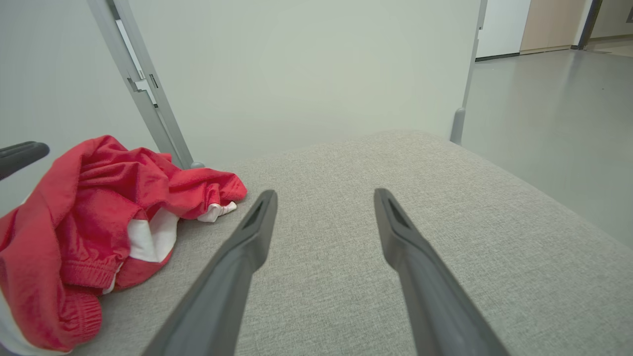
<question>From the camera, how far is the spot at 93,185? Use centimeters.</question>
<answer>20.4 cm</answer>
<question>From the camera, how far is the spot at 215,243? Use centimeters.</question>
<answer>25.4 cm</answer>
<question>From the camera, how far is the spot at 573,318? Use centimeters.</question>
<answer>16.6 cm</answer>
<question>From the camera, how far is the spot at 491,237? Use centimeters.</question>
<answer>23.1 cm</answer>
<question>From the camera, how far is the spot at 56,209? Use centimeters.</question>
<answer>17.3 cm</answer>
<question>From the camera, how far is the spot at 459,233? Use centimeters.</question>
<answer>23.7 cm</answer>
